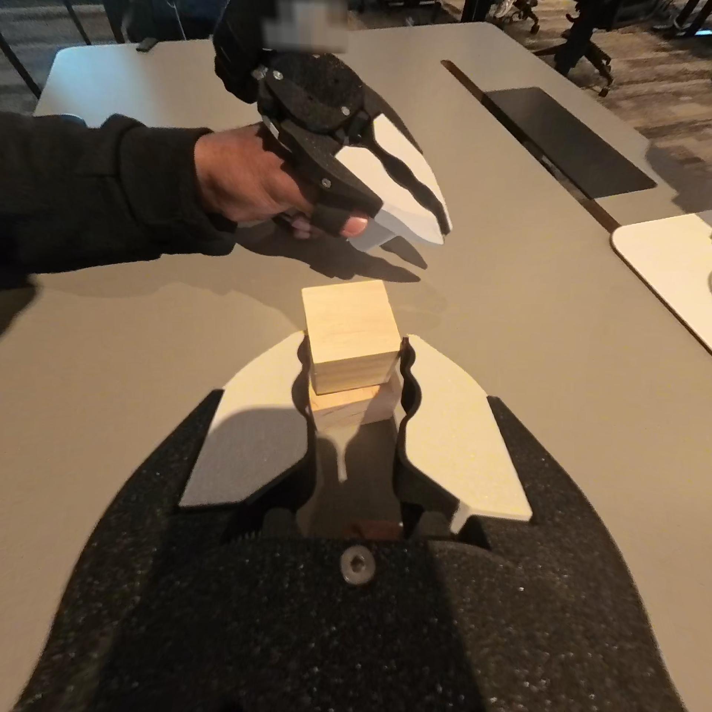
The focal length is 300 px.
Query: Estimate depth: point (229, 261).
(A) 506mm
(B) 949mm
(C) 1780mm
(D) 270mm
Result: (D) 270mm
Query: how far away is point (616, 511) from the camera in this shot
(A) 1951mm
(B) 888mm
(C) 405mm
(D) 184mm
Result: (D) 184mm
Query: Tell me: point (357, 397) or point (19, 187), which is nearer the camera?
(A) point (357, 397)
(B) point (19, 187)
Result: (A) point (357, 397)
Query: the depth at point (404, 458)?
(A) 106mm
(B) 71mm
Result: (B) 71mm
